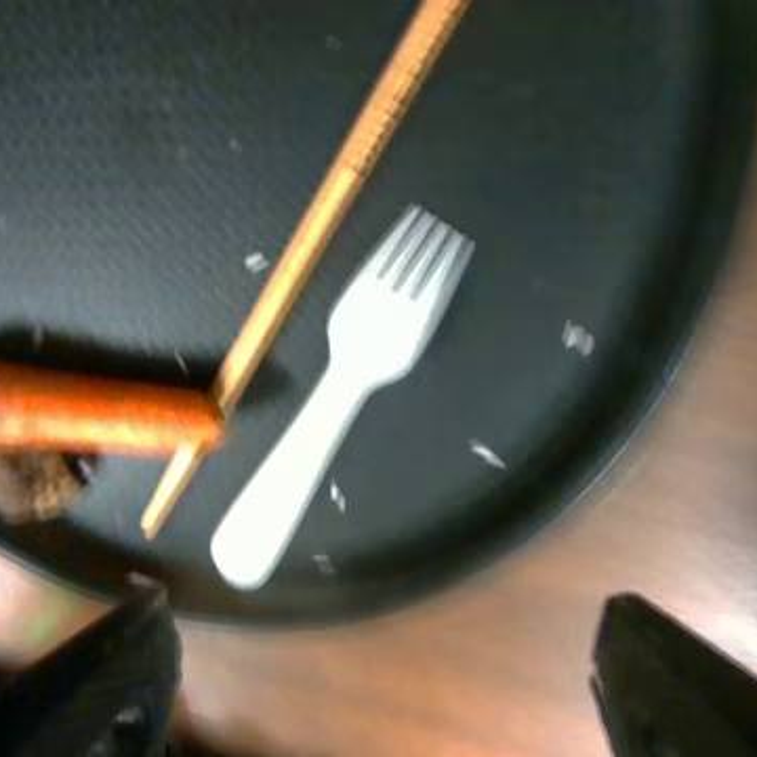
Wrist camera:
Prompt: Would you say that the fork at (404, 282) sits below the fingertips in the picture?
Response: No.

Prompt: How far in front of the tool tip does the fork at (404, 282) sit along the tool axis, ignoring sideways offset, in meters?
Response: 0.131 m.

